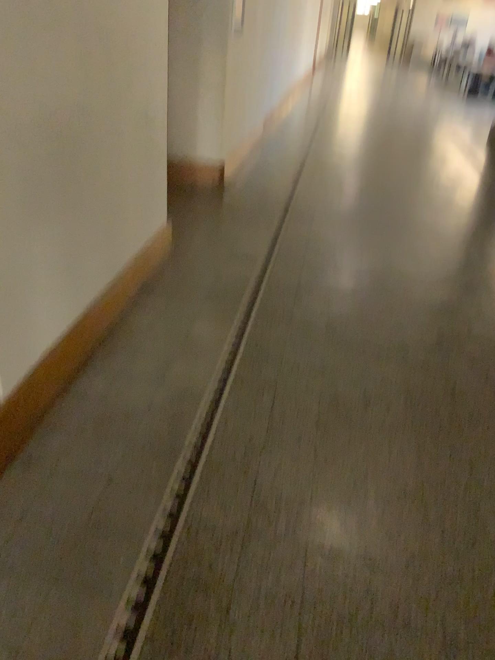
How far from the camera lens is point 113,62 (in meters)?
2.36

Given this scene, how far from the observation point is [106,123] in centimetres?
237

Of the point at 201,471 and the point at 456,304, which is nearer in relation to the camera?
the point at 201,471

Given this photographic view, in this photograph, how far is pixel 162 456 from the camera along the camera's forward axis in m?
2.01

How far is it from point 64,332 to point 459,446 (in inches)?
65.4

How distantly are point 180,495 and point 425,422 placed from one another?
1083 millimetres

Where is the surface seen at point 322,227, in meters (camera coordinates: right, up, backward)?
(0.57, 0.72, -4.08)

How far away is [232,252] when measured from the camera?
3.67 metres

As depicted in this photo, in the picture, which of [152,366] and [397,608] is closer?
[397,608]

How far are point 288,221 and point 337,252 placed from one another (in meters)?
0.56

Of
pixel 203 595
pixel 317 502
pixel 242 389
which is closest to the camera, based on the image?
pixel 203 595

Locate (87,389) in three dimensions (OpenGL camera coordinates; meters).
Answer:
(-0.67, -0.28, -2.31)

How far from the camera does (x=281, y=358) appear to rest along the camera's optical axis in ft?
8.65

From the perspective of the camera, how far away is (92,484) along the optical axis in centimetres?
187

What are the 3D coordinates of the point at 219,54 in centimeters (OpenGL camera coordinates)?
(-23, 223, -455)

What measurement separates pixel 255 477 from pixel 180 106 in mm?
3733

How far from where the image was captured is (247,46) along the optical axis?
4.66 metres

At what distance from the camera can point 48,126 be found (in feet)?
6.22

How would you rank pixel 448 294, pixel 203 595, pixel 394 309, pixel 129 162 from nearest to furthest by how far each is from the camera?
pixel 203 595, pixel 129 162, pixel 394 309, pixel 448 294

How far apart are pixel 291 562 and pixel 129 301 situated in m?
1.72

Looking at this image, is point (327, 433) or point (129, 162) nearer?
point (327, 433)

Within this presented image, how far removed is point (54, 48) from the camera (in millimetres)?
1852

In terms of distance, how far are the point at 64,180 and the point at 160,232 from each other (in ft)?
4.14
